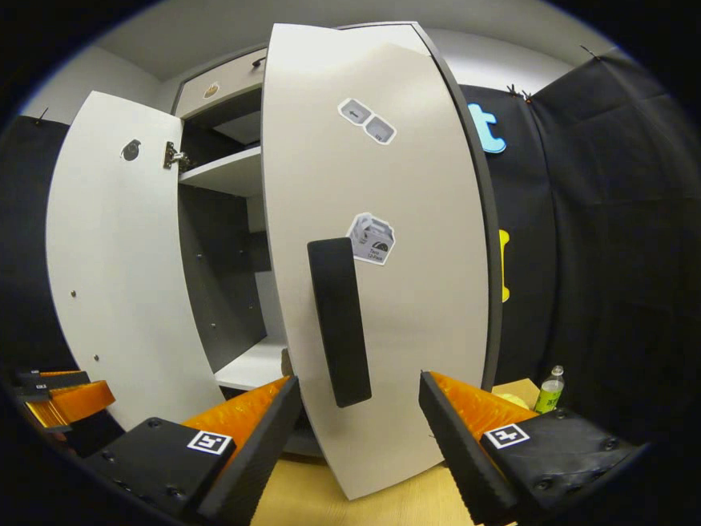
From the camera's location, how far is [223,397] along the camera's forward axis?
1.374 ft

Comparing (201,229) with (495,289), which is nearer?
(495,289)

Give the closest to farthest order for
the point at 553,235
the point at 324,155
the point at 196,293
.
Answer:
1. the point at 324,155
2. the point at 196,293
3. the point at 553,235

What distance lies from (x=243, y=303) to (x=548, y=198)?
1.20 metres

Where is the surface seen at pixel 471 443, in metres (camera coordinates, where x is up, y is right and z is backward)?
(-0.074, 0.044, -0.064)

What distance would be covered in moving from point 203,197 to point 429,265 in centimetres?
46.3

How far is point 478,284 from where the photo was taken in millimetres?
303

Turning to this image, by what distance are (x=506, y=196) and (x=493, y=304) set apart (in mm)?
779

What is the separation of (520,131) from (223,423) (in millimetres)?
1303

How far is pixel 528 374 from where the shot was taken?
893 millimetres

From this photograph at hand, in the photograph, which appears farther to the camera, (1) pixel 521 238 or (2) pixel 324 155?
(1) pixel 521 238

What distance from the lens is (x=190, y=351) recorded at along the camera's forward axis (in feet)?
1.20

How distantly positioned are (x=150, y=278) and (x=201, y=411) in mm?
289

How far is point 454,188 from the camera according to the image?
0.29 m

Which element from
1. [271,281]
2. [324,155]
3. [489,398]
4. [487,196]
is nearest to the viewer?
[489,398]

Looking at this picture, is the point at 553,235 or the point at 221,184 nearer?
the point at 221,184

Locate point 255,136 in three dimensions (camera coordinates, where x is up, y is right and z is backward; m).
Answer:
(0.369, -0.246, -0.557)

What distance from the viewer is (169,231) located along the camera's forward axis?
0.35 metres

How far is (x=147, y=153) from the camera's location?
0.918ft

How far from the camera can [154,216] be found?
31.6 cm

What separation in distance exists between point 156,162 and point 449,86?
48.2cm

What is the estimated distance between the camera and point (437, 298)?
293mm

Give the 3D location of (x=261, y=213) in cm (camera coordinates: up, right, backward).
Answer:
(15.1, -24.1, -65.6)
